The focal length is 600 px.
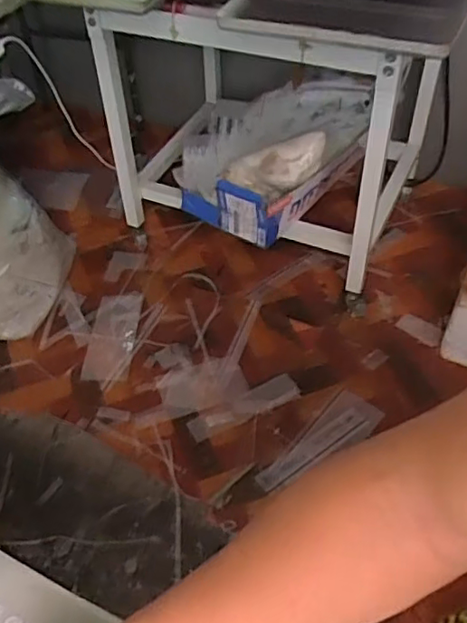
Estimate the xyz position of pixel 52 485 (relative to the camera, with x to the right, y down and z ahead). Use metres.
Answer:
(-0.418, 0.402, 1.348)

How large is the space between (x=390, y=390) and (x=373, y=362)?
0.275 ft

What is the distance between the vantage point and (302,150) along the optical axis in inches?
58.22

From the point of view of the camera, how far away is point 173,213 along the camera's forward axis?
187.1 centimetres

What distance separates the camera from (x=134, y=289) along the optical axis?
5.817 feet

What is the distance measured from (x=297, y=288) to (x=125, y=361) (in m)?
0.545

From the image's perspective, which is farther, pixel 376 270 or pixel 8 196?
pixel 376 270

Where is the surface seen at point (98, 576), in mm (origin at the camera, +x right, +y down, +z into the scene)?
(-281, 550, 1215)

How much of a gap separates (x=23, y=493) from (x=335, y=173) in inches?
44.29

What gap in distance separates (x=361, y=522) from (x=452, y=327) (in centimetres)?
122.4

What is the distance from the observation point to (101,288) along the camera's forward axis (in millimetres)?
1791

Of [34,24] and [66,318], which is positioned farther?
[34,24]

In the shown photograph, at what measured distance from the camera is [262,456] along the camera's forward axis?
1411 millimetres

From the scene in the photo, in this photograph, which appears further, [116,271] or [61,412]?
[116,271]

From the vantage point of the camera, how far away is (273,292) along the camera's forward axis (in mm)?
1744

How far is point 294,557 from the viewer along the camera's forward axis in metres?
0.352

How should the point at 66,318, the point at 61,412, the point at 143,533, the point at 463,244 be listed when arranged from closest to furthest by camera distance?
the point at 143,533, the point at 61,412, the point at 66,318, the point at 463,244

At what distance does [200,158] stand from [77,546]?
1.037m

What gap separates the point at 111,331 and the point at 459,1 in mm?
1105

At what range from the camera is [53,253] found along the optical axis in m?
1.740

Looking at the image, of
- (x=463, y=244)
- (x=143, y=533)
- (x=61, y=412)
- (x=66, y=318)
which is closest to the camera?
(x=143, y=533)

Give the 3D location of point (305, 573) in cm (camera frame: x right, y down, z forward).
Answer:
(4.2, 15.4, 35.1)

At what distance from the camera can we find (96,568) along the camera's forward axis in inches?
48.20
